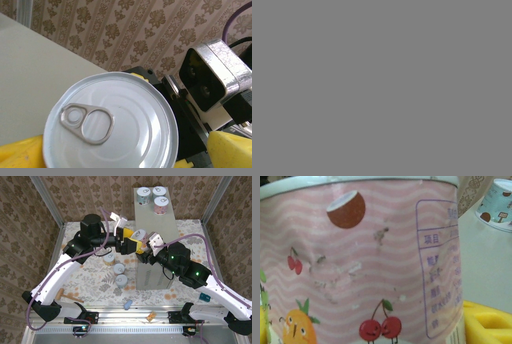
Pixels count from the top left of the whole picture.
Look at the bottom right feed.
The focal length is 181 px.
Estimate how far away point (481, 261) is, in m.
0.221
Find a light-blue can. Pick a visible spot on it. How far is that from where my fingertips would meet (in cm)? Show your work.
Where the fingertips would meet: pixel (367, 307), depth: about 9.3 cm
Light-blue can: pixel (498, 204), depth: about 28.7 cm
Forward = object depth - fingertip depth = 28.7 - 9.3 = 19.4 cm
Right of the fingertips: about 21.2 cm
Down from the fingertips: about -9.1 cm
Distance = sqrt(forward^2 + right^2 + down^2) = sqrt(19.4^2 + 21.2^2 + (-9.1)^2) = 30.1 cm
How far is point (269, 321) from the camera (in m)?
0.060
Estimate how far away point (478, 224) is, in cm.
30.3
